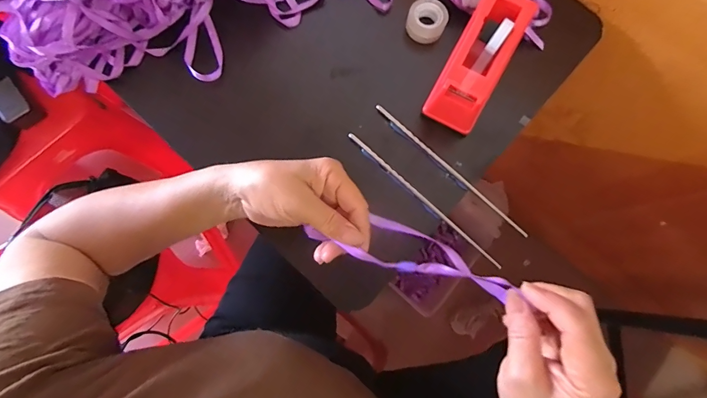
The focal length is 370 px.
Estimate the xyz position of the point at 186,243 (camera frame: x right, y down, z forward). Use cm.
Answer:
(-51.6, 13.8, 114.8)

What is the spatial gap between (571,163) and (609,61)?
0.438m

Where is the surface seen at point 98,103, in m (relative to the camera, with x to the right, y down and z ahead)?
(-0.549, -0.206, 0.794)

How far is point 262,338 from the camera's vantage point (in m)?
0.358

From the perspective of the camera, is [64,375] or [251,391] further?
[251,391]

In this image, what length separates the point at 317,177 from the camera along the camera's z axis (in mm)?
310

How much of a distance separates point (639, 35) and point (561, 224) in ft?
2.127

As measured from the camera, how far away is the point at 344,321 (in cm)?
98.3

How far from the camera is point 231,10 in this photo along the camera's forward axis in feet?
1.564

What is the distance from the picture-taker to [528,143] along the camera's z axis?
1.041 meters

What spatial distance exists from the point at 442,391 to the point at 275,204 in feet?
1.845

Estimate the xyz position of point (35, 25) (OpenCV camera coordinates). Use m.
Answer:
(-0.371, -0.202, 0.428)

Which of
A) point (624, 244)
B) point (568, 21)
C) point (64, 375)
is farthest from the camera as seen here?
point (624, 244)

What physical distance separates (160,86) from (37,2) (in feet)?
0.489

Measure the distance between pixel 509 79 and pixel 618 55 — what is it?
22.3 cm

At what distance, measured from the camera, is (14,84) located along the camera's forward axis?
69.5 cm

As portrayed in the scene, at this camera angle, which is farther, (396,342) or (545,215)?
(396,342)

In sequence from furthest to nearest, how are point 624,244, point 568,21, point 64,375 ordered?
point 624,244 → point 568,21 → point 64,375

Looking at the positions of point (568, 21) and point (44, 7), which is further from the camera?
point (568, 21)

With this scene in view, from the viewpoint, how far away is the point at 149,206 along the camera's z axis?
0.331 meters

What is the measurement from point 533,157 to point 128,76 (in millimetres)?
975

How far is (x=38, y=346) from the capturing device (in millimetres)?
243

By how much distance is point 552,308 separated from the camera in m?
0.264
